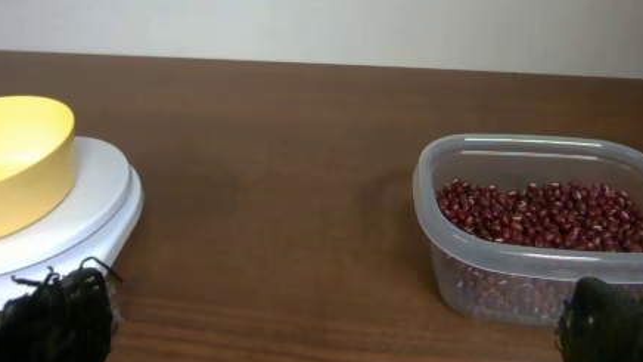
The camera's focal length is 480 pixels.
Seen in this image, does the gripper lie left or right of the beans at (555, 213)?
Left.
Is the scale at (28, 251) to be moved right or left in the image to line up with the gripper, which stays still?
Right.
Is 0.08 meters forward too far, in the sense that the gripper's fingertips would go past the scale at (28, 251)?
No.
